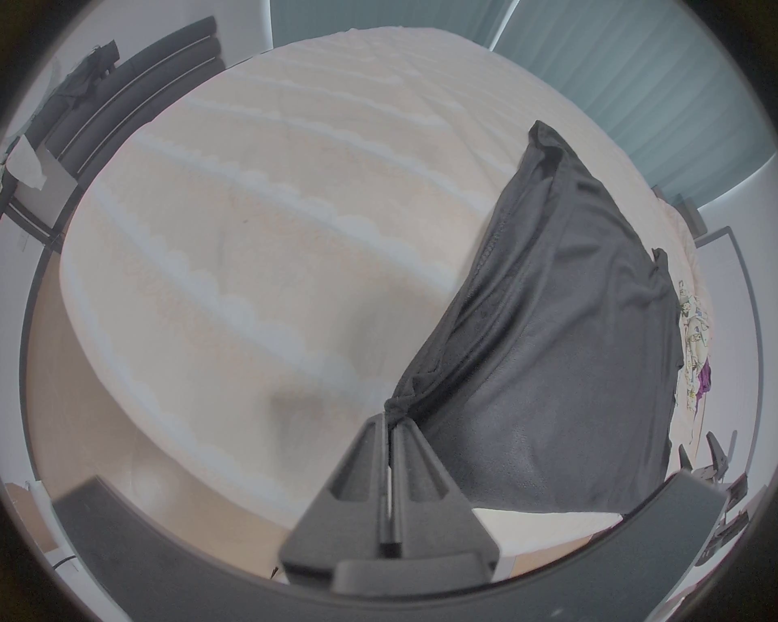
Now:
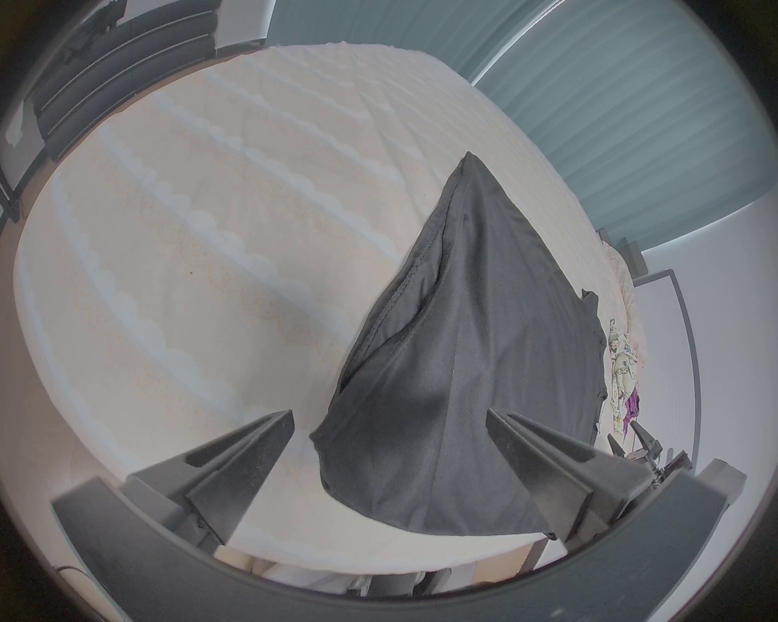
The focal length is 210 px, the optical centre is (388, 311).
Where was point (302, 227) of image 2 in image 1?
[357, 170]
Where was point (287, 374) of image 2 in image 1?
[355, 312]
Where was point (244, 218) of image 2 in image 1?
[296, 169]
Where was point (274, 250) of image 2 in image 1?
[330, 192]
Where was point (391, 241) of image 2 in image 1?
[451, 179]
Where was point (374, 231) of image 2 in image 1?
[431, 170]
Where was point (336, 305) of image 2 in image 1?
[404, 238]
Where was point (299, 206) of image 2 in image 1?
[350, 154]
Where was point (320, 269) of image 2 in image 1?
[382, 205]
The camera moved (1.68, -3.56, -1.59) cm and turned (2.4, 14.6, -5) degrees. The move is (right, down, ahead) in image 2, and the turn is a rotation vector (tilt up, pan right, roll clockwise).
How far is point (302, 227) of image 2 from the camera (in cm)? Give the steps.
In image 1: (357, 170)
Lens distortion: too large to triangulate
Estimated depth ≈ 14.3 cm
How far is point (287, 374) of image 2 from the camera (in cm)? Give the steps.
In image 1: (355, 312)
Lens distortion: too large to triangulate
Estimated depth ≈ 11.5 cm
